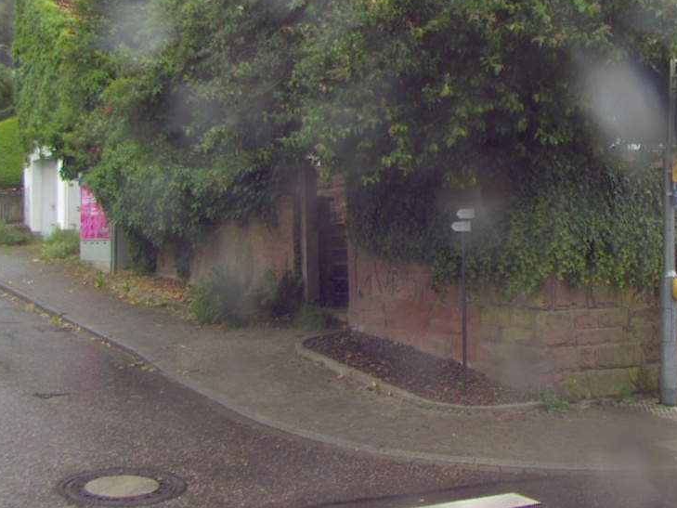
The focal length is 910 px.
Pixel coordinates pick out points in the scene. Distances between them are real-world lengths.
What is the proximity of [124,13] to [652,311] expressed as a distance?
11.4 meters

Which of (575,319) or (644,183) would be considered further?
(644,183)

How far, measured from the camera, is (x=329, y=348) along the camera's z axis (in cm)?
953

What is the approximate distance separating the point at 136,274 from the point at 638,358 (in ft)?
28.8

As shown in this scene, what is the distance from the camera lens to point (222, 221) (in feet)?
43.8

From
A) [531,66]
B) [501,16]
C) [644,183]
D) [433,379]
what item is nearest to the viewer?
[501,16]

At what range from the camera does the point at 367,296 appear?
10.3m

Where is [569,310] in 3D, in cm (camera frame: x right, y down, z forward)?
(212, 50, 847)

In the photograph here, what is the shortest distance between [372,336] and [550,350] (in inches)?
88.4

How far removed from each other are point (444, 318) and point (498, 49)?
280 centimetres

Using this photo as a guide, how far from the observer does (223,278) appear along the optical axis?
11688mm

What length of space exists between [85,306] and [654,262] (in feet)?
24.0

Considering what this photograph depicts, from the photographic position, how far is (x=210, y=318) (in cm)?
1139

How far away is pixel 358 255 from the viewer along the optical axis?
10430 millimetres

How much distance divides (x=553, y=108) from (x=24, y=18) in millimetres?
18718

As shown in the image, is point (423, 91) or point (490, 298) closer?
point (423, 91)

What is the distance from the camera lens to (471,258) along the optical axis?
340 inches

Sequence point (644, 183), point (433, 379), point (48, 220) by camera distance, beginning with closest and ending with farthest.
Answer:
1. point (433, 379)
2. point (644, 183)
3. point (48, 220)

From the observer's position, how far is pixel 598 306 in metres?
8.68

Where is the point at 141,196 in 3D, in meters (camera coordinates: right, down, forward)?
(-3.05, -0.86, 14.00)

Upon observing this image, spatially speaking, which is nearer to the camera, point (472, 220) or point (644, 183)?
point (472, 220)

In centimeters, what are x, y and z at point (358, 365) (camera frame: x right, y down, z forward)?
(18, 103, 888)

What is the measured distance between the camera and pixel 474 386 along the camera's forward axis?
8285 millimetres
